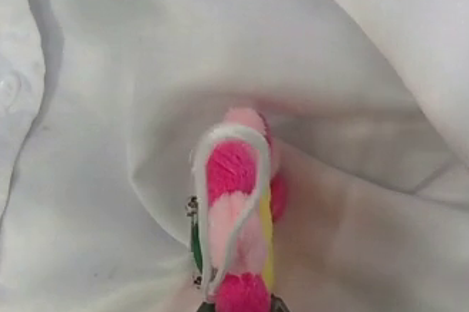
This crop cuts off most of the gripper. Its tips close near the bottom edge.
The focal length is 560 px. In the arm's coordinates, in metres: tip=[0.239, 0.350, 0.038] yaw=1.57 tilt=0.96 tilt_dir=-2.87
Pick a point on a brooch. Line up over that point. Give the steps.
Brooch: pixel (238, 208)
Spot straight below the gripper: (266, 305)
Error right in the image: about 0.007 m (measured in the arm's xy plane; from this camera angle, the point appears left of the landing spot)
Error up in the image: about 0.025 m
Image right, in the arm's axes = (cos(yaw), sin(yaw)) = (cos(1.57), sin(1.57)) = (0.001, 1.000)
Image up, in the arm's axes = (-sin(yaw), cos(yaw)) = (-1.000, 0.001)
Move = error right * image right + error up * image up = 0.007 * (0.001, 1.000) + 0.025 * (-1.000, 0.001) = (-0.025, 0.007) m
Target = tip + move = (0.239, 0.350) + (-0.025, 0.007) = (0.214, 0.357) m
Distance to move = sqrt((-0.025)^2 + 0.007^2) = 0.026 m
Already lined up (within 0.02 m)? 0.026 >= 0.02, so no
